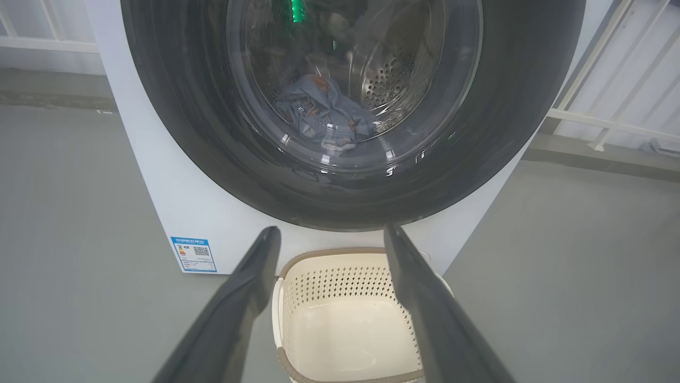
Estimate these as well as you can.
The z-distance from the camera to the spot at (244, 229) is 17.8 inches.
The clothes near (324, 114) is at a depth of 16.2 inches.
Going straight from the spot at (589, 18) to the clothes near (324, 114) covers 13.8 inches.
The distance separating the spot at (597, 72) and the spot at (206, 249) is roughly 63.4 inches.
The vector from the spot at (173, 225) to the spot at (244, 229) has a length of 4.7 inches.
